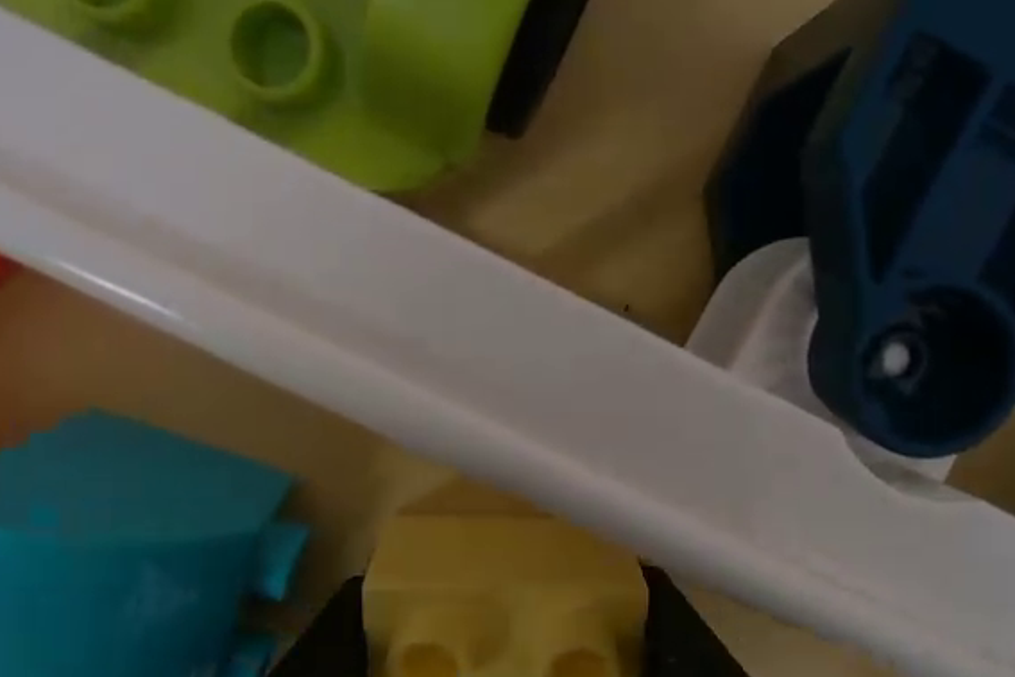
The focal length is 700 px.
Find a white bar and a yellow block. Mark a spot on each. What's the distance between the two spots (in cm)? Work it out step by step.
White bar: pixel (450, 344), depth ≈ 5.3 cm
Yellow block: pixel (502, 617), depth ≈ 7.3 cm
Offset in the image plane ≈ 2.8 cm
Depth offset = 7.3 − 5.3 = 2.0 cm
Total distance = √(offset in the image plane² + depth offset²) = √(2.8² + 2.0²) = 3.4 cm
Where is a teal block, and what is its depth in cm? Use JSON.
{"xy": [85, 586], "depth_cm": 6.7}
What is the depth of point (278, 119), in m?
0.068
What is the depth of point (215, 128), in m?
0.051
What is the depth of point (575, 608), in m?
0.073
